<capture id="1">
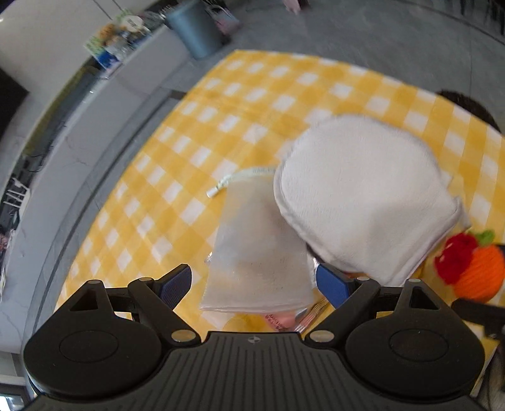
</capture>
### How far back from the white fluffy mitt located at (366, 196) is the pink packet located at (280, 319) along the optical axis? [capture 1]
Roughly 2.6 centimetres

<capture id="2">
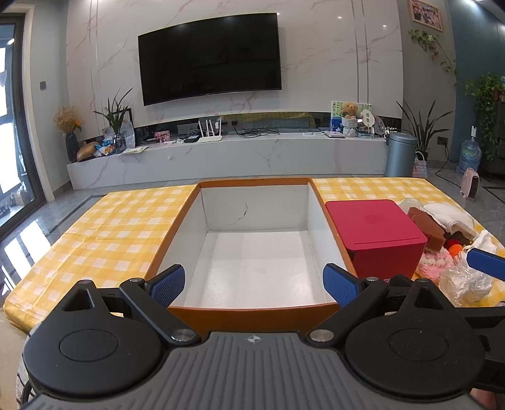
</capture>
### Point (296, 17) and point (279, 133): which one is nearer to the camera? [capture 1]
Point (279, 133)

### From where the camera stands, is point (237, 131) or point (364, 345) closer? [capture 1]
Point (364, 345)

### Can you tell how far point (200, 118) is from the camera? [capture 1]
Roughly 33.2 centimetres

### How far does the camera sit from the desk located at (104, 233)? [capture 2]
Roughly 49.8 centimetres

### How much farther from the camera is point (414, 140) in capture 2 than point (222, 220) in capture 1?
123.1 centimetres

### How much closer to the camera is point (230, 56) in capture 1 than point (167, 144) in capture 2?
146.3 centimetres

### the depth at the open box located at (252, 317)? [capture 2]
Roughly 17.4 centimetres

